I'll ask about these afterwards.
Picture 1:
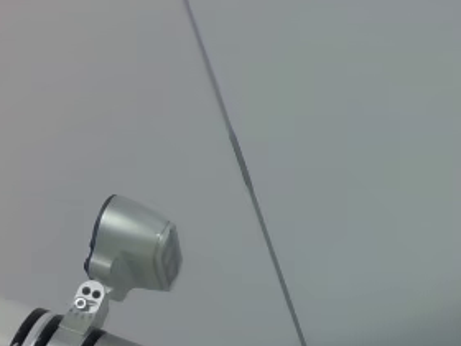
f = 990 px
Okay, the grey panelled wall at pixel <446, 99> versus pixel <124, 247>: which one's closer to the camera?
pixel <124, 247>
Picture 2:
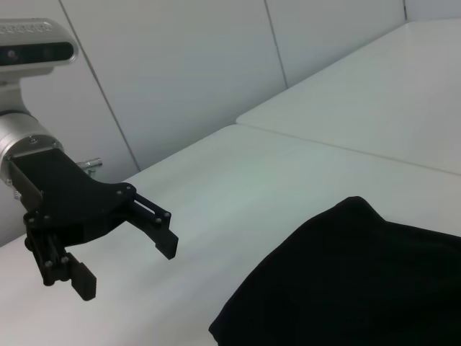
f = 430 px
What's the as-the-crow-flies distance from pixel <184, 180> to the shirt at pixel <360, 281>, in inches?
15.9
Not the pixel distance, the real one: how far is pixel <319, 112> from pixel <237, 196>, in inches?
11.0
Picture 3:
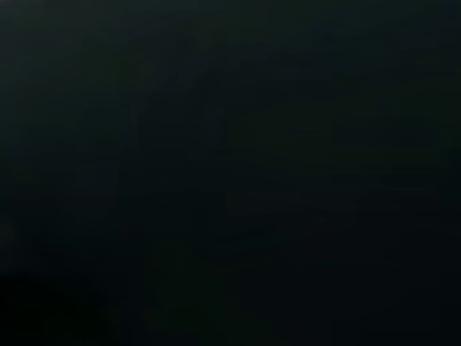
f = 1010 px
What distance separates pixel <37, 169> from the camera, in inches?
19.7
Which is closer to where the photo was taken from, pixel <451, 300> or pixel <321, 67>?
pixel <451, 300>
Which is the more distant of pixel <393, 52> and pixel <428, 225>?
pixel <393, 52>
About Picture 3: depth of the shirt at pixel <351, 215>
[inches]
14.1
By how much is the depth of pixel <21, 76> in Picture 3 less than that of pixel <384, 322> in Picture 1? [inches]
10.6
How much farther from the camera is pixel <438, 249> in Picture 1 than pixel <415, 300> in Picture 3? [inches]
21.4
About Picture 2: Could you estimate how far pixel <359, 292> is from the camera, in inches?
15.8
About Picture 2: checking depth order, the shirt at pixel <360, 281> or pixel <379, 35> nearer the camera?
shirt at pixel <360, 281>
